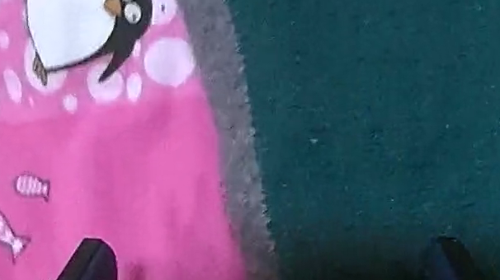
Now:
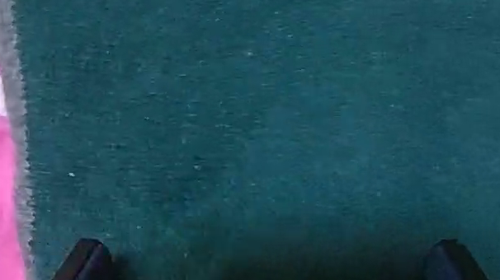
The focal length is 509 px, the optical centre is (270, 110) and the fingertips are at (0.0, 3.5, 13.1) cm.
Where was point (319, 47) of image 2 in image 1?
out of view
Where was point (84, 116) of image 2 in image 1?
[318, 72]
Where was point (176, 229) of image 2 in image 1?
[433, 202]
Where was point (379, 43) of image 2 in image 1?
out of view
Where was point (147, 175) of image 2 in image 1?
[397, 138]
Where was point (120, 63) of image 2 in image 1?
[344, 14]
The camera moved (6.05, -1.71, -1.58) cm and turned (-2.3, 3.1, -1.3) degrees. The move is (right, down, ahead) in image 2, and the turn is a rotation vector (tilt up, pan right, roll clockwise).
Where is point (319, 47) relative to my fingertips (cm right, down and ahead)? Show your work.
In image 1: out of view, so can't triangulate
Estimated depth ≈ 15.7 cm
Right of the camera = (x − centre x) × depth ÷ focal length = (319 − 270) × 15.7 ÷ 509 = 1.5 cm
Down from the camera = (y − centre y) × depth ÷ focal length = (47 − 110) × 15.7 ÷ 509 = -1.9 cm
From the fingertips = (right, down, depth) − fingertips = (1.5, -1.9, 15.7) − (0.0, 3.5, 13.1) = (1.5, -5.4, 2.6) cm
Would the fingertips close on that exact spot? no
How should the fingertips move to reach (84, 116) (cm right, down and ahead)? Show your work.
In image 1: (318, 72)
Lens distortion: small
Without the rotation = (318, 72) rotated by (2.3, -3.1, 1.3) degrees = (292, 52)
Parallax in x = 292 − 84 = 208 px
Pixels from centre = 292 − 270 = 22 px
Depth = (focal length × move right − pixels from centre × move ahead) ÷ parallax = (509 × 6.05 − 22 × (-1.58)) ÷ 208 = (3079.45 − (-34.76)) ÷ 208 = 3114.21 ÷ 208 = 15.0 cm
Right of the camera ≈ -5.7 cm
Down from the camera ≈ 0.2 cm
From the fingertips = (right, down, depth) − fingertips = (-5.7, 0.2, 15.0) − (0.0, 3.5, 13.1) = (-5.7, -3.3, 1.9) cm
Would the fingertips close on that exact spot? no
